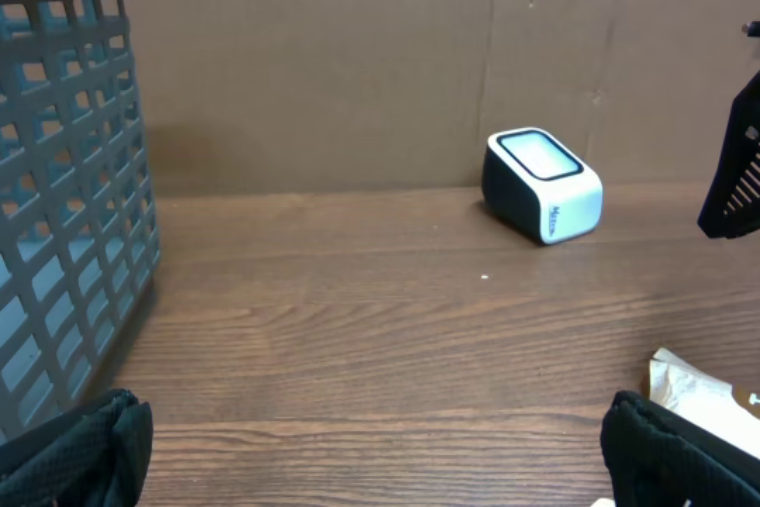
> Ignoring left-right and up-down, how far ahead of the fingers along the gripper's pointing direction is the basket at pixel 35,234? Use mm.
138
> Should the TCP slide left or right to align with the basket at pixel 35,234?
left
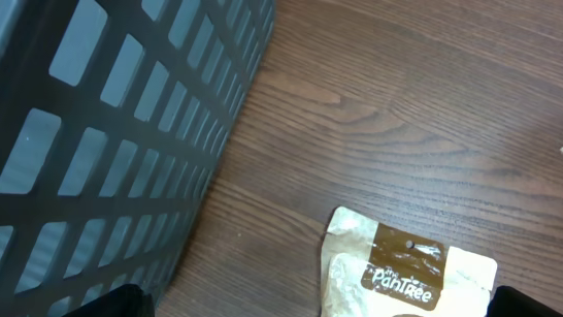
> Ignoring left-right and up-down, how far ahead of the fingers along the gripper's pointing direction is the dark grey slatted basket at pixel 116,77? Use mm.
58
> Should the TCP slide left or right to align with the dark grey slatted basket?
left
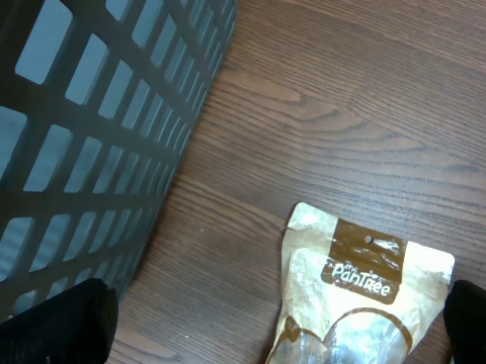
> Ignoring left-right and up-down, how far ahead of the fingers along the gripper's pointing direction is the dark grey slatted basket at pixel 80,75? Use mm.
58
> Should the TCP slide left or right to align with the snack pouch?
right
